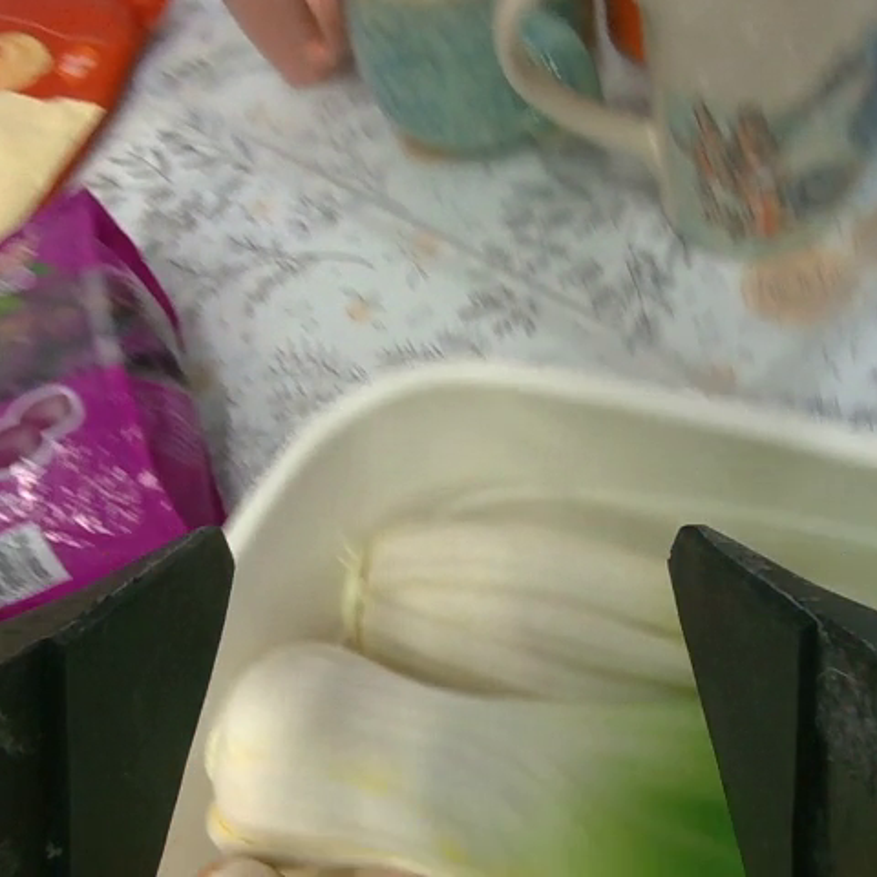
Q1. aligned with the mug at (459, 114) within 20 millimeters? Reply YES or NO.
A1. NO

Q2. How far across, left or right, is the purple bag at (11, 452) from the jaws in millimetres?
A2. left: 149 millimeters

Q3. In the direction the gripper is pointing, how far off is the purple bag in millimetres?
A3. about 88 millimeters

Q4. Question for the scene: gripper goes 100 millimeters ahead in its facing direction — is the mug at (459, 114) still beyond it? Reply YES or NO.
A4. YES

